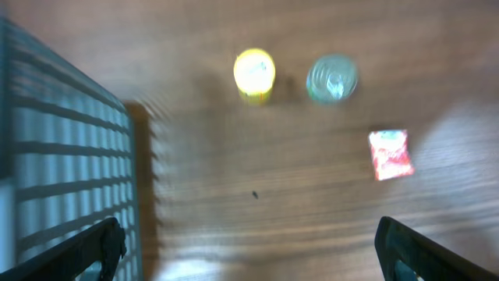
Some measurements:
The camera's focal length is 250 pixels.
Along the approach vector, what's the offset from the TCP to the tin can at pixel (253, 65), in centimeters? About 28.4 centimeters along the axis.
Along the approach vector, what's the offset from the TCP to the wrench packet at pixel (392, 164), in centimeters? About 26.1 centimeters along the axis.
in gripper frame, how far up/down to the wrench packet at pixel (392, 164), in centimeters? Go 13.0 centimeters down.
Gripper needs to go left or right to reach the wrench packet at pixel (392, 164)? right
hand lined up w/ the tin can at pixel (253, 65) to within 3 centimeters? yes
